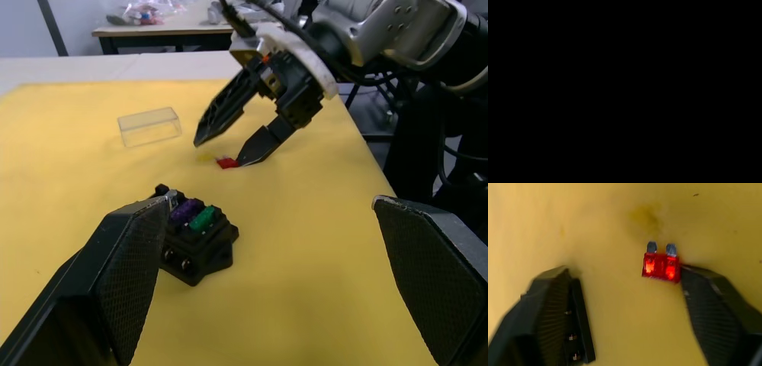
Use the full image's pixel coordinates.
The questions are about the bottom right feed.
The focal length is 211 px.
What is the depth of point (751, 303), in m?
0.07
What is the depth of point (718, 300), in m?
0.07
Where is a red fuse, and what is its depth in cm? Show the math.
Location: (661, 266)
Endpoints: (643, 259), (680, 264)
Size in pixels = √((680 - 643)² + (264 - 259)²) = 37 px
Actual size ≈ 1.6 cm
Distance from the camera = focal length · actual size / size in pixels = 211 · 1.6 / 37 = 9.1 cm
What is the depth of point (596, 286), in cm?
11.5
